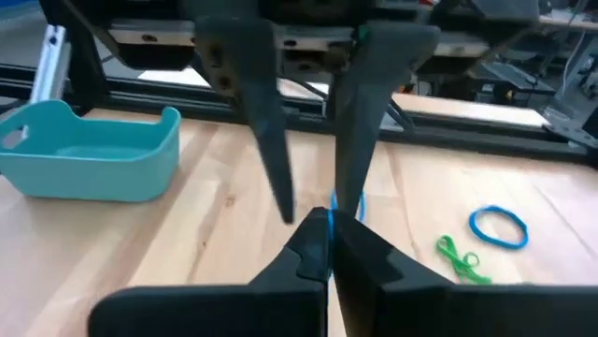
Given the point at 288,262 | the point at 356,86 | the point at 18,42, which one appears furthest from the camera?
the point at 18,42

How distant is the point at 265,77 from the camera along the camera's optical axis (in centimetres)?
11.5

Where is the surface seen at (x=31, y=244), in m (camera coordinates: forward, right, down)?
(0.245, -0.221, 0.061)

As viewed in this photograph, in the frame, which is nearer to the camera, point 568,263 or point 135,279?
point 135,279

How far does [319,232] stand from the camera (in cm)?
8.5

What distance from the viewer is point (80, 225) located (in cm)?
26.5

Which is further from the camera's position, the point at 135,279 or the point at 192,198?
the point at 192,198

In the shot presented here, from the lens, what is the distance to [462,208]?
1.095 ft

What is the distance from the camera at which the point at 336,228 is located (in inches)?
3.49

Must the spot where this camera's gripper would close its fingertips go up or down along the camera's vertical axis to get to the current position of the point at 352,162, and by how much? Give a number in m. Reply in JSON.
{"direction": "up", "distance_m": 0.022}

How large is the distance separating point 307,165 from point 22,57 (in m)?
2.999

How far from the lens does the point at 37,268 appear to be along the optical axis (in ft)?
0.754

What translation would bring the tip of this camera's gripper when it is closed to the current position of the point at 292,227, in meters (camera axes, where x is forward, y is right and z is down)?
(0.178, -0.018, 0.036)

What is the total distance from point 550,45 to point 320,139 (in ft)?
12.739

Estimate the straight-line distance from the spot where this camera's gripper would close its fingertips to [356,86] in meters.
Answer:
0.056

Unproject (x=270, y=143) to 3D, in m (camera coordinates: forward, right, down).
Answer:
(0.118, -0.012, -0.010)

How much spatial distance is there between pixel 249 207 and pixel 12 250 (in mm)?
192

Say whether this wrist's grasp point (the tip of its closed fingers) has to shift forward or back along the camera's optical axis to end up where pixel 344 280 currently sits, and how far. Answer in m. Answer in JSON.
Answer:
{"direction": "back", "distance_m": 0.027}

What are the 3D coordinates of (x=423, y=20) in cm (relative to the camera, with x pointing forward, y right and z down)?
(13.5, 5.5, -6.7)

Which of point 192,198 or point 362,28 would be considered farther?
point 192,198

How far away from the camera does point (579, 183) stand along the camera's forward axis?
39.7 centimetres

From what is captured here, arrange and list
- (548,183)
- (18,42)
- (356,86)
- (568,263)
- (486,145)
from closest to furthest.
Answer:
(356,86) < (568,263) < (548,183) < (486,145) < (18,42)

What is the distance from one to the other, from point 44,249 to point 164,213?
0.093m

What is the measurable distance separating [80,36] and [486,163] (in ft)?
1.805

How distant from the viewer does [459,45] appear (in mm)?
140

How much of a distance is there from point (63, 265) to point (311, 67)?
243 millimetres

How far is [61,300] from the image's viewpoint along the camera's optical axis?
8.38 inches
